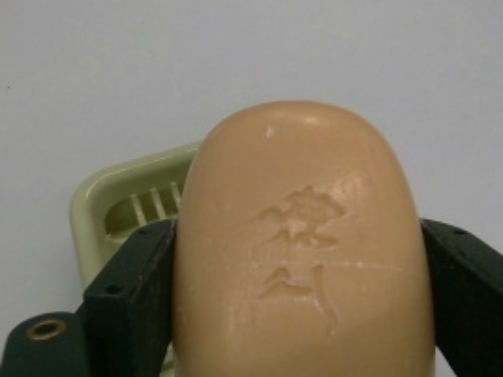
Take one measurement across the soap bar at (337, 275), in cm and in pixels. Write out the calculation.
True size ≈ 5.1 cm
Opposite edges: (175, 275), (426, 275)
Apparent size = 426 - 175 = 251 px
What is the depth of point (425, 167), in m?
0.21
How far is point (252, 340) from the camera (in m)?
0.07
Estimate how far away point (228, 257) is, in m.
0.08
